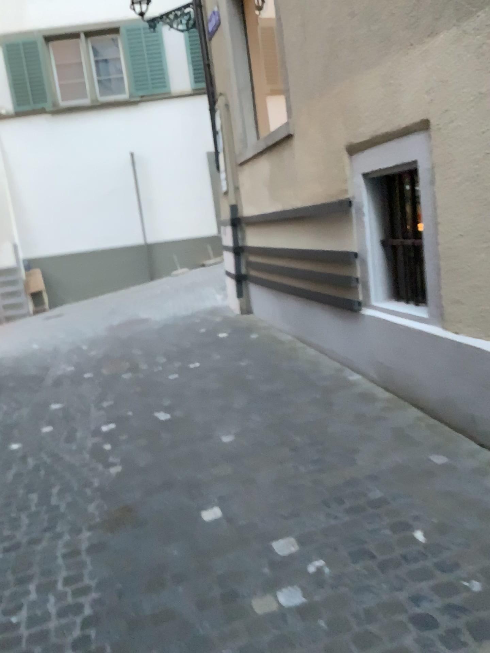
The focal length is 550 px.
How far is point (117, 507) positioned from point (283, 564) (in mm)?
1056

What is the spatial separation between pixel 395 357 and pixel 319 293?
1.33m

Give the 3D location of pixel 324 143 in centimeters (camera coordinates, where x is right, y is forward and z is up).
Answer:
(61, 414, 133)

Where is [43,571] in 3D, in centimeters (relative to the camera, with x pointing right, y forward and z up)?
(-88, 239, -110)

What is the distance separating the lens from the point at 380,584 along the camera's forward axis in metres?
1.95

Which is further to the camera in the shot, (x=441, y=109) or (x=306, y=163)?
(x=306, y=163)

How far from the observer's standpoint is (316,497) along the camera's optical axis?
2.60 m

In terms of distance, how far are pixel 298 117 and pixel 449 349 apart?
252cm

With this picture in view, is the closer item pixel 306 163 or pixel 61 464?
pixel 61 464

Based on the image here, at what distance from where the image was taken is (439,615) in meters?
1.78

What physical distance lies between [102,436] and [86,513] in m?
1.06

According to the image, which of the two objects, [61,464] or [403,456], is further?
[61,464]

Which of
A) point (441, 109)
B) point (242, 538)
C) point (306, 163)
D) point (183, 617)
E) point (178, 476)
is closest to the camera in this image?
point (183, 617)

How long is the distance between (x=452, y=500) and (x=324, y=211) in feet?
8.82

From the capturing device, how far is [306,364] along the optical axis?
466 cm

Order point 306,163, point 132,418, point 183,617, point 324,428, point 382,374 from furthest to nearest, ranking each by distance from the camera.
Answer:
point 306,163, point 132,418, point 382,374, point 324,428, point 183,617

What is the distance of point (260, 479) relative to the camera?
9.42 ft

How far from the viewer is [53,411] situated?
4672 mm

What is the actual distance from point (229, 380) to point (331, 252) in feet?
4.43

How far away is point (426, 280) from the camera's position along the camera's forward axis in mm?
3281

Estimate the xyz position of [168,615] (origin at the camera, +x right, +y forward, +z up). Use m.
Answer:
(-0.27, 2.00, -1.08)

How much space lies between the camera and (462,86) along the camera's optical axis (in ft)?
8.30

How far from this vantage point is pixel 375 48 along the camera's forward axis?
10.6 ft
